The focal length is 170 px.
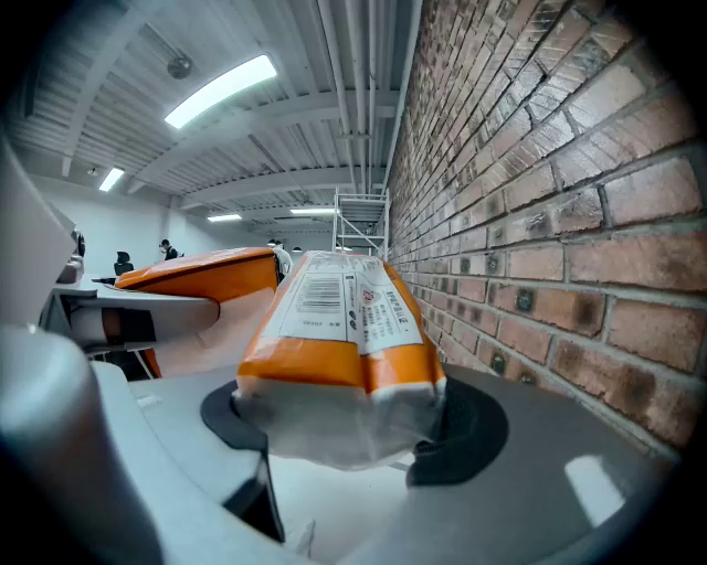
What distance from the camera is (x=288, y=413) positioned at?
0.046m

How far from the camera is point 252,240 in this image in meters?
5.424

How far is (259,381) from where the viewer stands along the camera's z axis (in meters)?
0.047

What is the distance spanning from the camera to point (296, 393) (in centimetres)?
4.7

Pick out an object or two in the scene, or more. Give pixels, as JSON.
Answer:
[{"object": "labelled pack", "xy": [343, 321]}]
